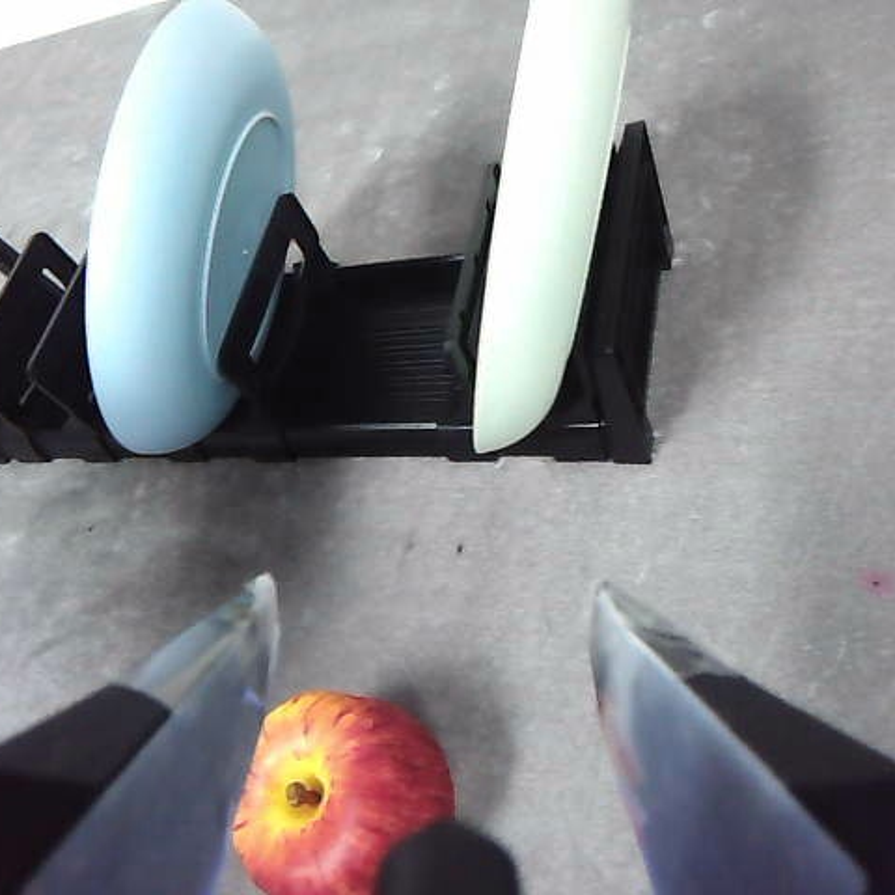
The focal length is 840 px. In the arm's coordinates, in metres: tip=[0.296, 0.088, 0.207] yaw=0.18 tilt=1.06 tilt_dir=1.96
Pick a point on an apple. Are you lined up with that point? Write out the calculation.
Apple: pixel (351, 774)
Where the gripper would land, going straight down: (626, 861)
Error right in the picture ≈ -0.073 m
Error up in the picture ≈ 0.017 m
Picture right, in the arm's axes = (cos(yaw), sin(yaw)) = (cos(0.18), sin(0.18)) = (0.984, 0.179)
Picture up, in the arm's axes = (-sin(yaw), cos(yaw)) = (-0.179, 0.984)
Move = error right × picture right + error up × picture up = -0.073 × (0.984, 0.179) + 0.017 × (-0.179, 0.984) = (-0.075, 0.004) m
Target = tip + move = (0.296, 0.088) + (-0.075, 0.004) = (0.221, 0.092) m
Length of the move = √((-0.075)² + 0.004²) = 0.075 m
Lined up (within 0.02 m)? 0.075 ≥ 0.02, so no
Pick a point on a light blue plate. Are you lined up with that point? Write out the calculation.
Light blue plate: pixel (198, 166)
Where the gripper would land, going straight down: (626, 861)
Error right in the picture ≈ -0.100 m
Error up in the picture ≈ 0.199 m
Picture right, in the arm's axes = (cos(yaw), sin(yaw)) = (cos(0.18), sin(0.18)) = (0.984, 0.179)
Picture up, in the arm's axes = (-sin(yaw), cos(yaw)) = (-0.179, 0.984)
Move = error right × picture right + error up × picture up = -0.100 × (0.984, 0.179) + 0.199 × (-0.179, 0.984) = (-0.134, 0.178) m
Target = tip + move = (0.296, 0.088) + (-0.134, 0.178) = (0.162, 0.266) m
Length of the move = √((-0.134)² + 0.178²) = 0.223 m
Lined up (within 0.02 m)? 0.223 ≥ 0.02, so no
